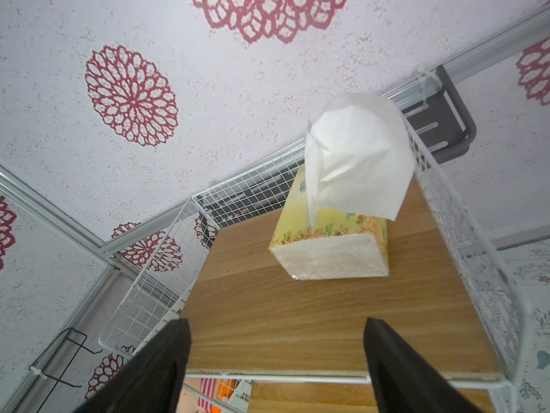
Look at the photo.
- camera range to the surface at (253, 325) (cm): 22.4
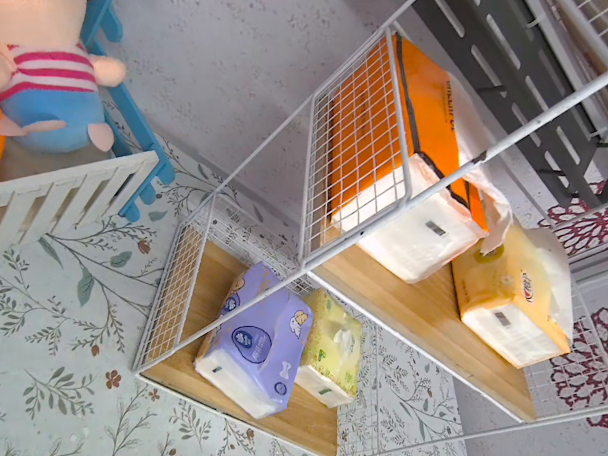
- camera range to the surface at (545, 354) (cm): 38.6
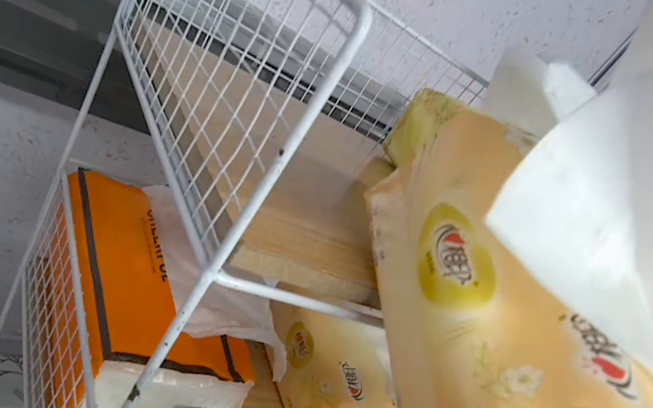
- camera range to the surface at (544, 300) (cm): 16.4
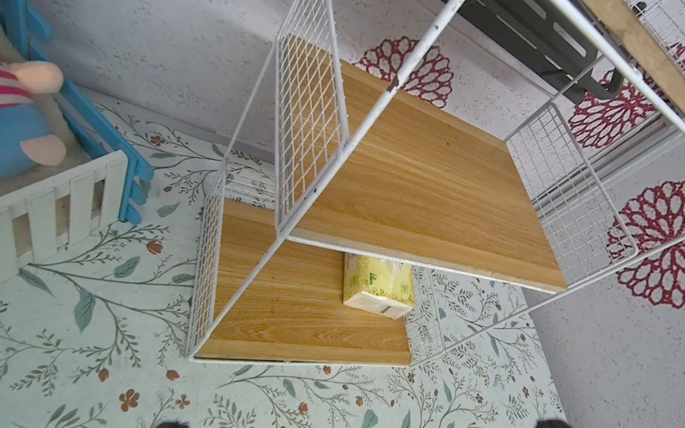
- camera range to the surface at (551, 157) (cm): 67.2
